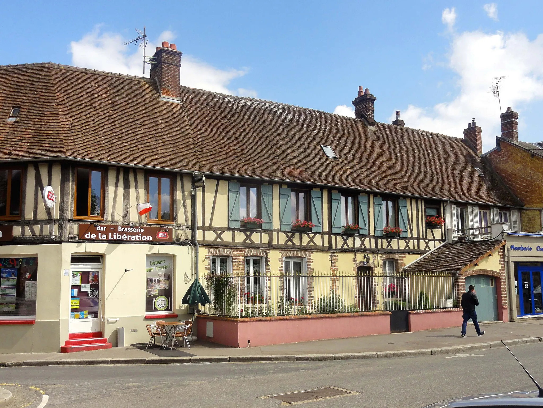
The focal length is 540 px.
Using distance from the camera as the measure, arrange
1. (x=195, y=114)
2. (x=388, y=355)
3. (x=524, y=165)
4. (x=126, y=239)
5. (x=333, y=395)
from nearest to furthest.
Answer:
(x=333, y=395), (x=388, y=355), (x=126, y=239), (x=195, y=114), (x=524, y=165)

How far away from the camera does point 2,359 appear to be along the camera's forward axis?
43.5 feet

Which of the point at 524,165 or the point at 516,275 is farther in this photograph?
the point at 524,165

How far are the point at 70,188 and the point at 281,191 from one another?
23.1 feet

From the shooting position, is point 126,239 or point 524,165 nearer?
point 126,239

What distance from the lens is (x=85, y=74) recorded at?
1869 centimetres

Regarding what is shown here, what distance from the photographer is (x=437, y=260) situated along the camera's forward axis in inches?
819

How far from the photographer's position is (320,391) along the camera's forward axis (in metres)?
8.58

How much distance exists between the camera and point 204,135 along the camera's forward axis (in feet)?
62.0

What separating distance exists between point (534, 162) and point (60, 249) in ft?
70.1

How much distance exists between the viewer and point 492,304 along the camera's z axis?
68.3ft

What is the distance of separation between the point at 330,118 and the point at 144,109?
916 centimetres

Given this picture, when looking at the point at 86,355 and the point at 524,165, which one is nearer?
the point at 86,355

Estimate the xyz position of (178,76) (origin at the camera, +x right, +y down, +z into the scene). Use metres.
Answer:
(-3.42, -4.69, 19.77)

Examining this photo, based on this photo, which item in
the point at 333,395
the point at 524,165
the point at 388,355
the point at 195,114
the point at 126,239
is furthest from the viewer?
the point at 524,165

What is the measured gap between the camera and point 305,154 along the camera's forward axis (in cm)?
2055

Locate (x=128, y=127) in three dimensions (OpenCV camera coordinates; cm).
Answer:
(-462, -247, 1736)

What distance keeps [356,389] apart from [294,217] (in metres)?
10.8

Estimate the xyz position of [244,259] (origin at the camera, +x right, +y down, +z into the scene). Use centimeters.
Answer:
(-90, 181, 1759)

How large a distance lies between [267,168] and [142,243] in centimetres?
512

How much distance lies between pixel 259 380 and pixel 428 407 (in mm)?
6425

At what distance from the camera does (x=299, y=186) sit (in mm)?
19109

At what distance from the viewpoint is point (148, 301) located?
53.0 ft
